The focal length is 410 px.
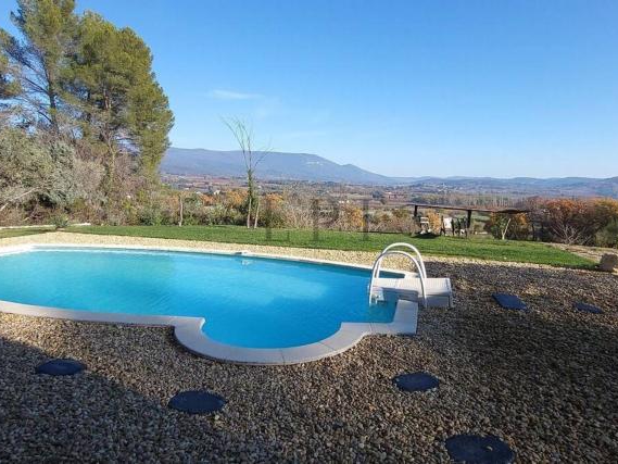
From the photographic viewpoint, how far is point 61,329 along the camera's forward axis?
15.5 ft

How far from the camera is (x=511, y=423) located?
2.89m

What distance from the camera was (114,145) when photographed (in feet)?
61.1

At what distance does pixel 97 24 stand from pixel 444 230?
16.7m

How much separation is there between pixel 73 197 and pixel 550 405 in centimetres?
1659

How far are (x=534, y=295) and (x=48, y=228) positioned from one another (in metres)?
13.8

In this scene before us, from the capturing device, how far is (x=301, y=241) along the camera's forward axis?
1158 centimetres

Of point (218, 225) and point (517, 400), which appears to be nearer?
point (517, 400)

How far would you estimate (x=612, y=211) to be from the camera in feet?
54.0

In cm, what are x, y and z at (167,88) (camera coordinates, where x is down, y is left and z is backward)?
(-696, 684, -2025)

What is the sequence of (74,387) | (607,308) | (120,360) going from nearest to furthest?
(74,387) < (120,360) < (607,308)

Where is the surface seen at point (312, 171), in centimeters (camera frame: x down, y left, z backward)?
(-1061, -60, -7232)

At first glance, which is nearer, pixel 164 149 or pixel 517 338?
pixel 517 338

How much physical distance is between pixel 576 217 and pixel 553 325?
1469cm

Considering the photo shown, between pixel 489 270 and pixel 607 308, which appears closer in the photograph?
pixel 607 308

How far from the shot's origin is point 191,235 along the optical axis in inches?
485

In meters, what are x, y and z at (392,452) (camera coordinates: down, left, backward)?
(1.36, -0.52, -2.55)

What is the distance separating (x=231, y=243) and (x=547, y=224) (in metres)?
13.8

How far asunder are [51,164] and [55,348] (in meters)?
13.7

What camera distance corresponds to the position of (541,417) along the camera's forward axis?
2.96 meters

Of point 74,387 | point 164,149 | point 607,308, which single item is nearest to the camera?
point 74,387

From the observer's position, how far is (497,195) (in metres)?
26.5

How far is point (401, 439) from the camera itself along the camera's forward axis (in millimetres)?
2686
